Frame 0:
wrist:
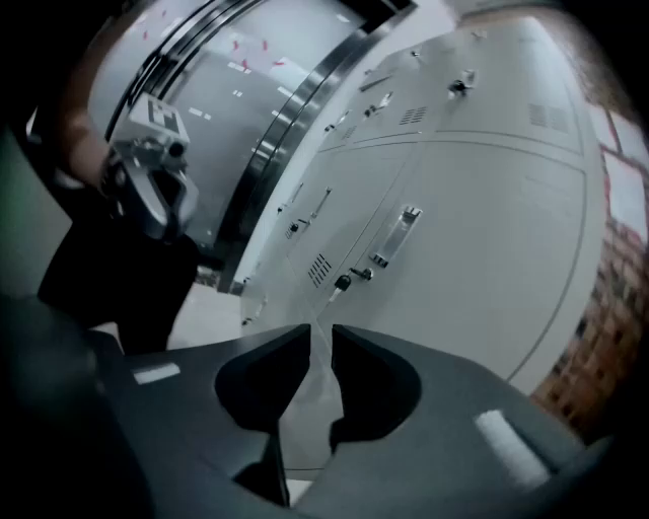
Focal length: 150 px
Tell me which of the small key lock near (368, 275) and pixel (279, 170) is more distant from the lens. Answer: pixel (279, 170)
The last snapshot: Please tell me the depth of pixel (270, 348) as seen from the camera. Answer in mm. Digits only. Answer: 63
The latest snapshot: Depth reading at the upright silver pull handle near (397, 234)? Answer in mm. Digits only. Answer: 247
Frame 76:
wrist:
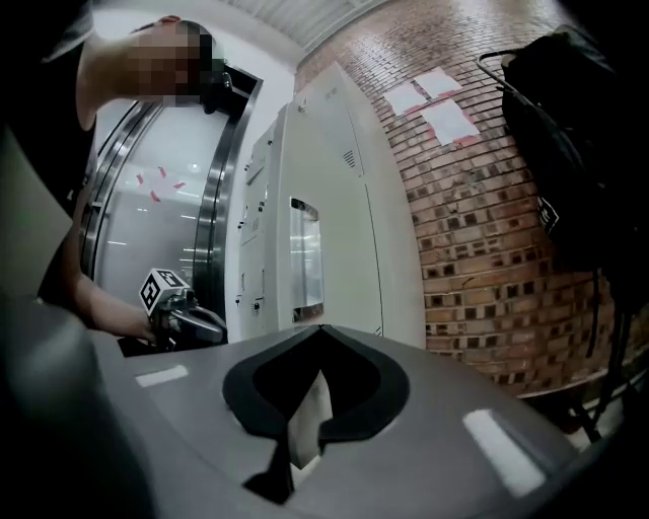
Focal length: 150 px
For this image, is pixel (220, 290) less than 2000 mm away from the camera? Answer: yes
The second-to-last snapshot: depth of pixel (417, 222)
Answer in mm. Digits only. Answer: 223
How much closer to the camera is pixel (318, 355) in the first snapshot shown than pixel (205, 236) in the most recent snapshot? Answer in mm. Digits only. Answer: 566
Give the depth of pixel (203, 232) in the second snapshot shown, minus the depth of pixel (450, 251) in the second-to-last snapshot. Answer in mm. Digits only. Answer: 672
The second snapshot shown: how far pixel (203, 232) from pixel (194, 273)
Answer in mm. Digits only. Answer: 269
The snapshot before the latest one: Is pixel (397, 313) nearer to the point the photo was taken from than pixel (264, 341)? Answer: no
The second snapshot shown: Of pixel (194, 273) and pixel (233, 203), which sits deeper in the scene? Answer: pixel (233, 203)
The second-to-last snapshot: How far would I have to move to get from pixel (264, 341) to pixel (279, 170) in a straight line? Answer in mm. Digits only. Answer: 820
